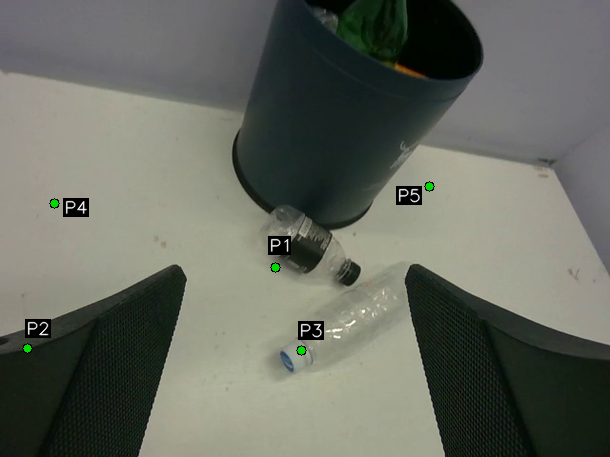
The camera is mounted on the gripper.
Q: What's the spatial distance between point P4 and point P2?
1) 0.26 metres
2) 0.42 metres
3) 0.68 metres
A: 2
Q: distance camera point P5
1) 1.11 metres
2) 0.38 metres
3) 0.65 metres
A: 3
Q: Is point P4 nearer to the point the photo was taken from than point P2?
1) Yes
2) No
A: 2
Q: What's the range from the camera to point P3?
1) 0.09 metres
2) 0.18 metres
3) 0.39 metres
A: 3
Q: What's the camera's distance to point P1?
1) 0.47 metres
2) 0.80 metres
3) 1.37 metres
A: 1
